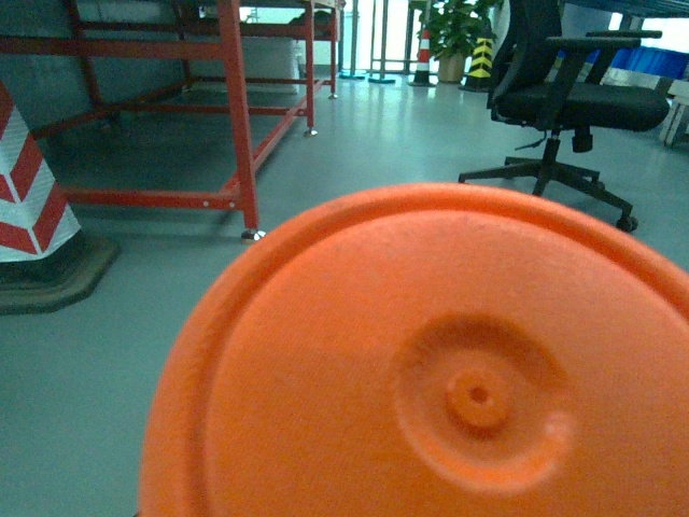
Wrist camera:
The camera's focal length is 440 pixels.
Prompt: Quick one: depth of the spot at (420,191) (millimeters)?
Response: Roughly 100 mm from the viewpoint.

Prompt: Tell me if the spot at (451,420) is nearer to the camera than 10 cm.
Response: yes

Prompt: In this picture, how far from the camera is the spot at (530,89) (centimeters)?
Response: Roughly 148 cm.

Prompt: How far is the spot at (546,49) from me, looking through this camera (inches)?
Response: 60 in.

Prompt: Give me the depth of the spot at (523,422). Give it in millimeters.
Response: It's roughly 74 mm from the lens.

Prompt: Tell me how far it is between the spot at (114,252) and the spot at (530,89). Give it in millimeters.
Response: Estimated: 1434 mm.

